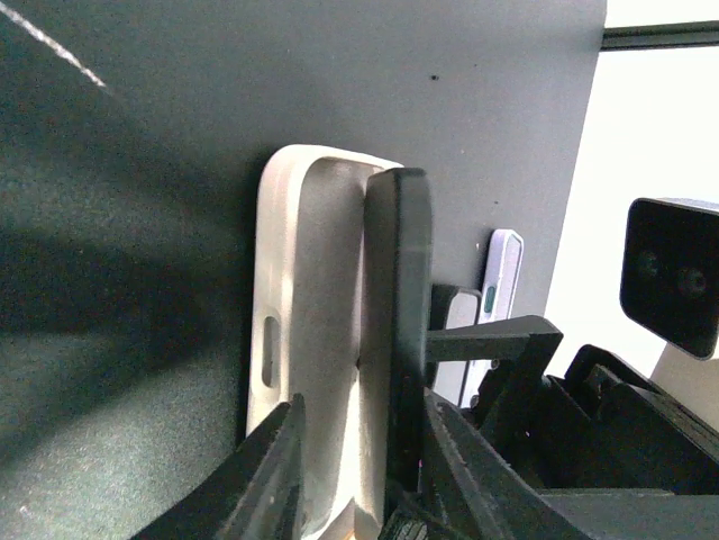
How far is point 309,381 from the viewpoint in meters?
0.138

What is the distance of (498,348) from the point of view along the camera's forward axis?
0.167 meters

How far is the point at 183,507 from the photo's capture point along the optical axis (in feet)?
0.176

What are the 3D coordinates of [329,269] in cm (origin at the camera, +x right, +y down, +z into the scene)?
(-0.9, -0.1, 13.5)

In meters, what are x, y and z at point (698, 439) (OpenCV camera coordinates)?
(0.090, 0.044, 0.117)

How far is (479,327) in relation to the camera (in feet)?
0.566

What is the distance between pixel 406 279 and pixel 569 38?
0.484 m

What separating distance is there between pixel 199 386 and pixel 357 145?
0.090 m

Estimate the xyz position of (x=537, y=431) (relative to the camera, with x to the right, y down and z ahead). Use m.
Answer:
(0.072, 0.064, 0.179)

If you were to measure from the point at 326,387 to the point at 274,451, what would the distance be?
7.8 cm

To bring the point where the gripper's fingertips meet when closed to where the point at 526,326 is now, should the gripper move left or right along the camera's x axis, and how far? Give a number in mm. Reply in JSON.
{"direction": "right", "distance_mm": 65}

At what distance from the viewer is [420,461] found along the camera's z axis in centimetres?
6.5

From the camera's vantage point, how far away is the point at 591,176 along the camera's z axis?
78.2 centimetres

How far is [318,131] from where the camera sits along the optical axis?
12.8 cm

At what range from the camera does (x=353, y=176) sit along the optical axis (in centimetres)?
13.6

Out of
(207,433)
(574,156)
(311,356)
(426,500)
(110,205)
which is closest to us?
(426,500)

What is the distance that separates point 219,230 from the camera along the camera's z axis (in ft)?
0.339

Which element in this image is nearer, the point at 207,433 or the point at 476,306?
the point at 207,433

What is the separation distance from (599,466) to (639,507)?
60 mm

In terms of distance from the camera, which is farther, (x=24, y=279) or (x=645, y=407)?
(x=645, y=407)

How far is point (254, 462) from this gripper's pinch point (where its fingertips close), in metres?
0.035

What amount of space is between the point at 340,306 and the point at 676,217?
0.334 feet

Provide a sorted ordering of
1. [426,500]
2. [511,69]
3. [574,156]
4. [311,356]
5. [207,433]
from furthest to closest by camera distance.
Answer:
[574,156], [511,69], [311,356], [207,433], [426,500]

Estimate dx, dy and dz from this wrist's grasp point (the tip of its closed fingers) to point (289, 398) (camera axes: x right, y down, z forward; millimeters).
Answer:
(-20, 1, 24)

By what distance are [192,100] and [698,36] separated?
92.4 cm

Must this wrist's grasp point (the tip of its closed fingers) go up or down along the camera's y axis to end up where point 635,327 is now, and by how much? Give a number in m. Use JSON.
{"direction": "down", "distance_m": 0.057}

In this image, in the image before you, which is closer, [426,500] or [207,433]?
[426,500]
